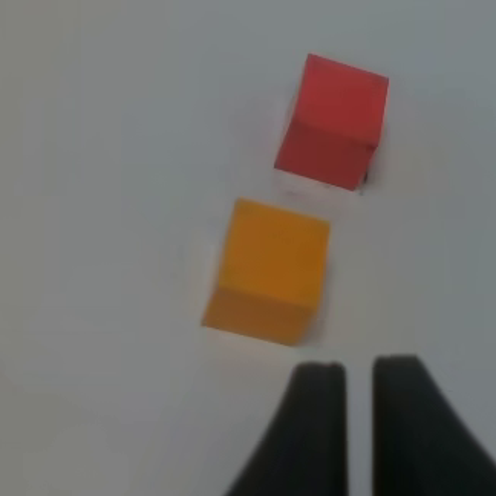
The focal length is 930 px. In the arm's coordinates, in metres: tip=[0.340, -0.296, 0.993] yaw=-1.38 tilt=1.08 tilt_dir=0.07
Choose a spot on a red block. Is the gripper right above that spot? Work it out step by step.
Red block: at (332, 140)
Where the gripper would land: below the picture
Error right in the picture ≈ 0.054 m
Error up in the picture ≈ 0.212 m
Picture right, in the arm's axes = (cos(yaw), sin(yaw)) = (cos(-1.38), sin(-1.38)) = (0.190, -0.982)
Picture up, in the arm's axes = (-sin(yaw), cos(yaw)) = (0.982, 0.190)
Move = error right × picture right + error up × picture up = 0.054 × (0.190, -0.982) + 0.212 × (0.982, 0.190) = (0.218, -0.013) m
Goal = tip + move = (0.340, -0.296) + (0.218, -0.013) = (0.558, -0.309) m
Distance to move = √(0.218² + (-0.013)²) = 0.218 m
Lined up (within 0.02 m)? 0.218 ≥ 0.02, so no
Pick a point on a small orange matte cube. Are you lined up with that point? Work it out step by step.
Small orange matte cube: at (274, 256)
Where the gripper would land: below the picture
Error right in the picture ≈ 0.029 m
Error up in the picture ≈ 0.146 m
Picture right, in the arm's axes = (cos(yaw), sin(yaw)) = (cos(-1.38), sin(-1.38)) = (0.190, -0.982)
Picture up, in the arm's axes = (-sin(yaw), cos(yaw)) = (0.982, 0.190)
Move = error right × picture right + error up × picture up = 0.029 × (0.190, -0.982) + 0.146 × (0.982, 0.190) = (0.149, -0.001) m
Goal = tip + move = (0.340, -0.296) + (0.149, -0.001) = (0.489, -0.297) m
Distance to move = √(0.149² + (-0.001)²) = 0.149 m
Lined up (within 0.02 m)? 0.149 ≥ 0.02, so no
